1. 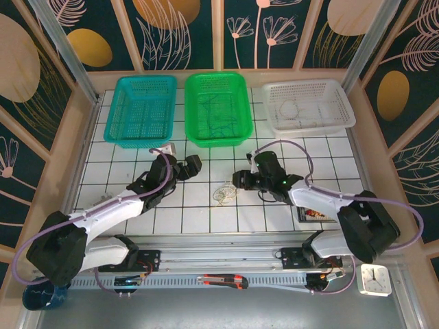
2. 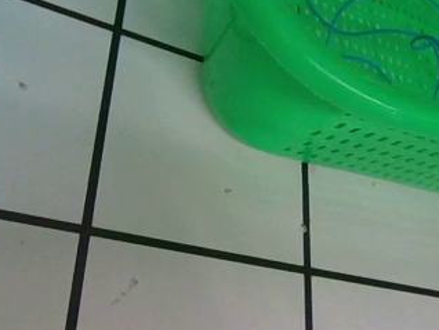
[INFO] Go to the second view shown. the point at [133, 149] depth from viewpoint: 23.9 centimeters
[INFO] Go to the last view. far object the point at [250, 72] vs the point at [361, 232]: The point at [361, 232]
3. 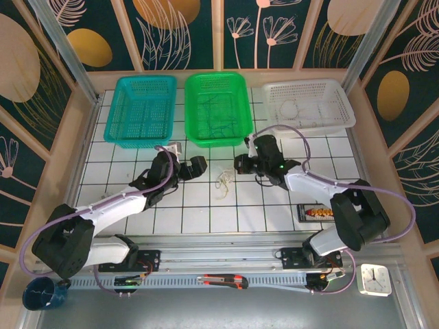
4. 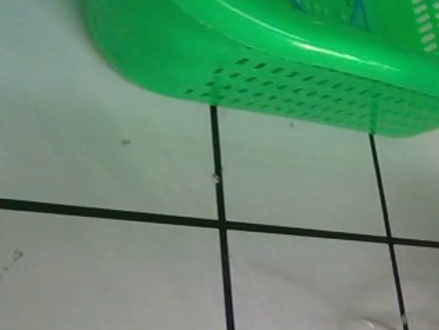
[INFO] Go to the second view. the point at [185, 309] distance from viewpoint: 21.5 centimeters
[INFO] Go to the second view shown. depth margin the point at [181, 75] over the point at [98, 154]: 3.6 centimeters
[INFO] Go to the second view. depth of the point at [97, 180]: 22.6 centimeters
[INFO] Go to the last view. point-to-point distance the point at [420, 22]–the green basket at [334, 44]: 20.7 centimeters
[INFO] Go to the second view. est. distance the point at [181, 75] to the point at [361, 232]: 11.7 centimeters
